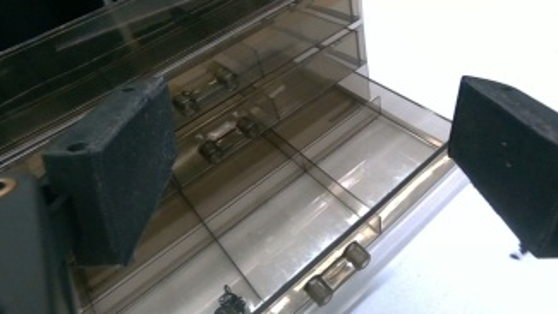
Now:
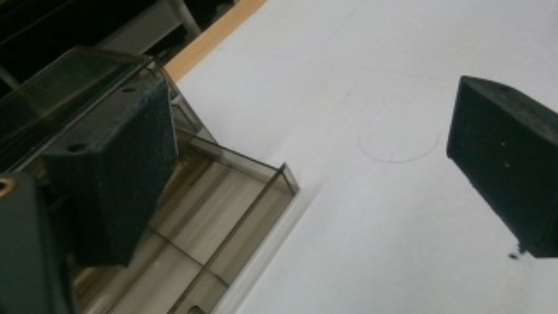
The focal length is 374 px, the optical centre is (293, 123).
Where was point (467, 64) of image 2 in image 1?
out of view
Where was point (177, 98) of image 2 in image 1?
[358, 23]
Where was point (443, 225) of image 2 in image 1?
out of view
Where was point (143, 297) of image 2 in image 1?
[277, 219]
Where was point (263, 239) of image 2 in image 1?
[421, 196]
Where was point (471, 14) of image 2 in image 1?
out of view
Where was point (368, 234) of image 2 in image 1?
hidden
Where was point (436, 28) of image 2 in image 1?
out of view
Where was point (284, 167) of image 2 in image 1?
hidden
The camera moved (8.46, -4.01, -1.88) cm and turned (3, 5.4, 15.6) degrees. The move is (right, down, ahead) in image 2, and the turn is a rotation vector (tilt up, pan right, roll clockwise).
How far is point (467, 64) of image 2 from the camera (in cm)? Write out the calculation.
Same point in image 1: out of view, so can't triangulate
Estimated depth ~ 29.2 cm
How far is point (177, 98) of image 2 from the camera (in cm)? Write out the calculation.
Same point in image 1: (358, 23)
Lens distortion: small
Without the rotation = (358, 23) rotated by (-3, -5.4, -15.6) degrees = (296, 36)
Shift in x = 296 - 177 = 119 px
Pixels from centre = 296 - 293 = 3 px
Depth = (focal length * move right - pixels from centre * move ahead) / shift = (374 * 8.46 - 3 * (-1.88)) / 119 = (3164.04 - (-5.64)) / 119 = 3169.68 / 119 = 26.6 cm
